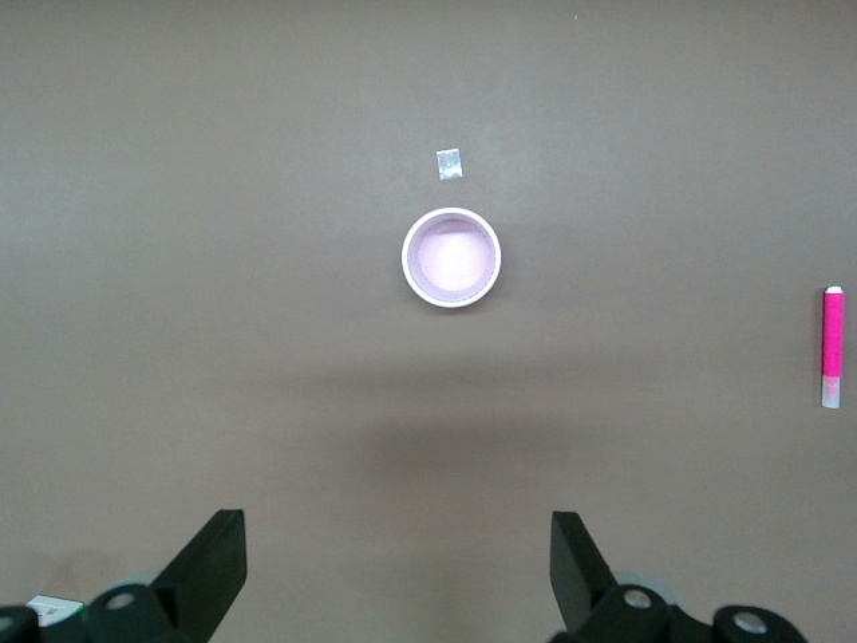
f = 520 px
the small pale tag at column 451, row 164 left-right relation to gripper:
Right.
Own-frame vertical gripper shift toward the small pale tag at column 451, row 164:
Up.
